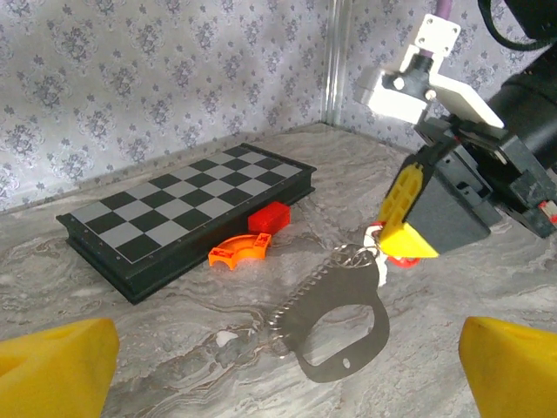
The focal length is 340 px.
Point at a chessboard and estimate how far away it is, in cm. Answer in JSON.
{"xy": [151, 231], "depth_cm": 43.2}
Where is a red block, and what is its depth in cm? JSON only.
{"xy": [270, 219], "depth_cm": 48.0}
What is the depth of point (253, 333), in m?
0.354
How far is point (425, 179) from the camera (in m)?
0.212
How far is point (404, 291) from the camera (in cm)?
40.7
